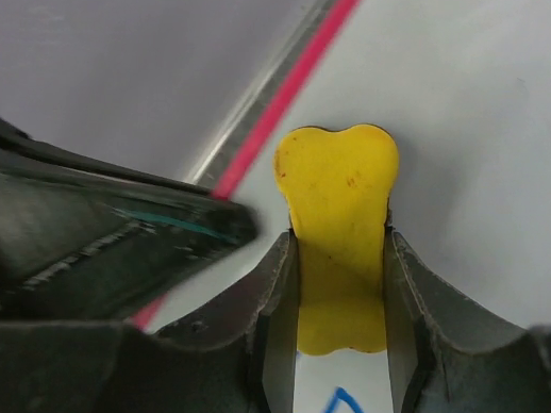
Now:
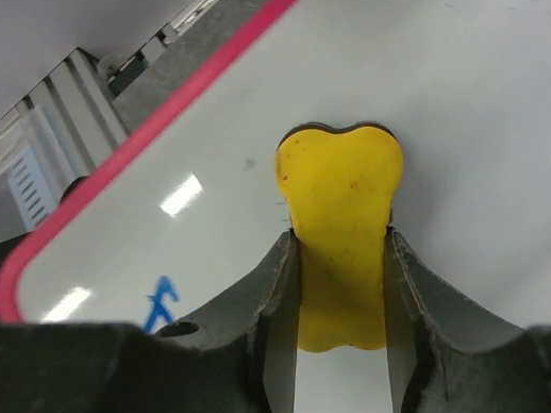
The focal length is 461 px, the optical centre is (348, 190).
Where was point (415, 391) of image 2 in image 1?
on the gripper
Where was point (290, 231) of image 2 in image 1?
on the gripper
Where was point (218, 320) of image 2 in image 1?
on the gripper
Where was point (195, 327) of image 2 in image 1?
on the gripper
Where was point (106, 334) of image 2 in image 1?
on the gripper
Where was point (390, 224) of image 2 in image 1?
on the gripper
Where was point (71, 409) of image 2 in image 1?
on the gripper
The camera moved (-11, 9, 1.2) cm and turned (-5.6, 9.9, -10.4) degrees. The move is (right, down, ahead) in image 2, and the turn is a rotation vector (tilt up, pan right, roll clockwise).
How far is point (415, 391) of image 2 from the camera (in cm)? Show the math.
Same point in image 1: it moves with the camera, so can't triangulate
Estimated depth: about 7.0 cm
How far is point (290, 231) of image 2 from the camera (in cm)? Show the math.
Same point in image 1: it moves with the camera, so can't triangulate
Estimated depth: about 13.7 cm
